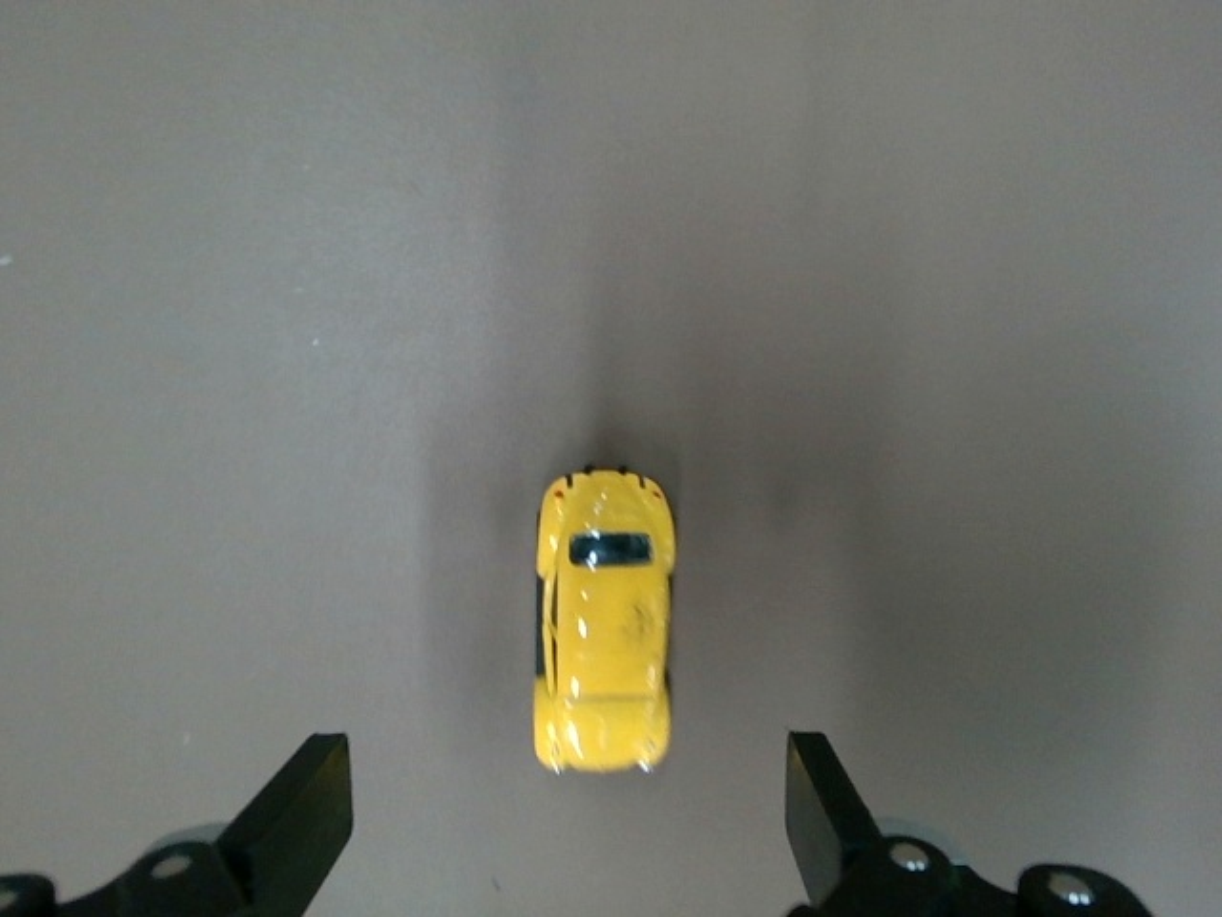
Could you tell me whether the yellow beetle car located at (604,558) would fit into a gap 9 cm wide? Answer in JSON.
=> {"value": true}
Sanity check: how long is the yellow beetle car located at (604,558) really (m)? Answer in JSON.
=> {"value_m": 0.10}
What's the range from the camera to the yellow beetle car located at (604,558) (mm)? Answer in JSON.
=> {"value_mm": 231}
